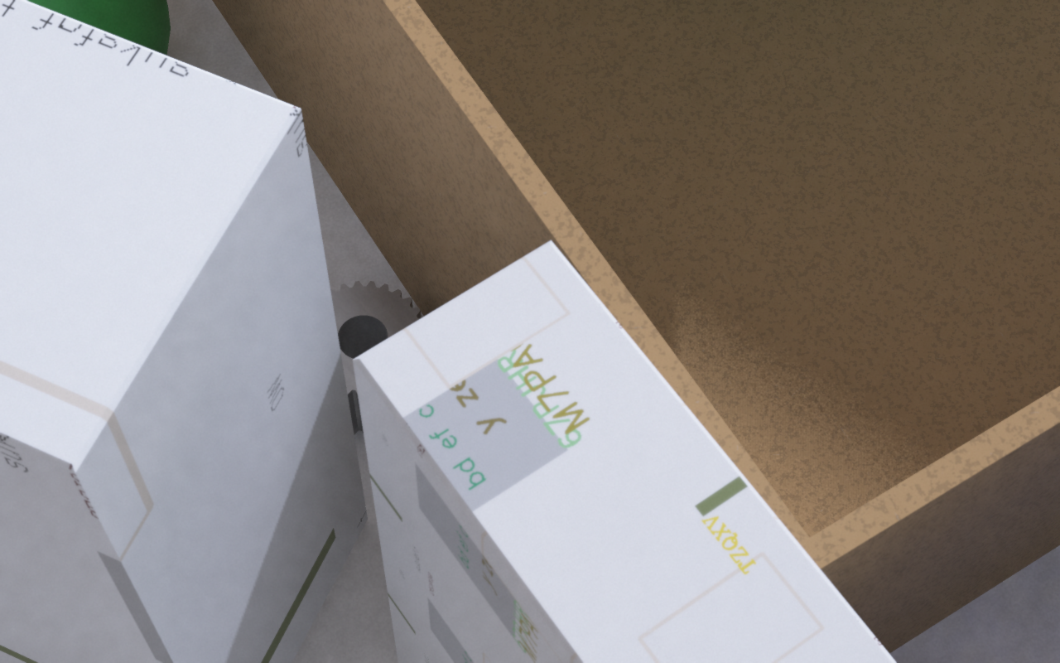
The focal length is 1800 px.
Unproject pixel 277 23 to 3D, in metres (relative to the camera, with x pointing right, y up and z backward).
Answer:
(-0.063, 0.077, -0.450)

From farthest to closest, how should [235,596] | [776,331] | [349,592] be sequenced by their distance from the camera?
[776,331]
[349,592]
[235,596]

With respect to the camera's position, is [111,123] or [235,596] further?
[235,596]

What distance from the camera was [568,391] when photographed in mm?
271

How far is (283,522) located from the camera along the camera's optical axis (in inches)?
14.35

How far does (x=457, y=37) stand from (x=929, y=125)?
13.2 centimetres

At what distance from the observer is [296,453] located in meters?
0.354

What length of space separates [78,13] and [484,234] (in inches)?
5.02

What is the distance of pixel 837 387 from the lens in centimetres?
45.1

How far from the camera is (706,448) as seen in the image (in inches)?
10.53

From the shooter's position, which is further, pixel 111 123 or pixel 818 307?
pixel 818 307

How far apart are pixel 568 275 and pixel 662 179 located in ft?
0.665

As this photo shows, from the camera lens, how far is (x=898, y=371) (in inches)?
17.85

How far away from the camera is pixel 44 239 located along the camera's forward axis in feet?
0.882

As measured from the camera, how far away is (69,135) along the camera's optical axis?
0.278m

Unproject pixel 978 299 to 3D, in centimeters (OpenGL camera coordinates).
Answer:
(11.6, 0.8, -46.4)

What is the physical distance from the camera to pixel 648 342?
324 millimetres

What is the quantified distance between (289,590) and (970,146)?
0.223 metres

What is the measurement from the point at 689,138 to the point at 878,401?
0.294 ft

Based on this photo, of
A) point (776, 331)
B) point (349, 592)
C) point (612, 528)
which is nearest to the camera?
point (612, 528)

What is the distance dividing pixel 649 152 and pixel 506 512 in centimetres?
23.6

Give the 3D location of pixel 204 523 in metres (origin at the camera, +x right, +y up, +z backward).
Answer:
(-0.057, -0.034, -0.316)
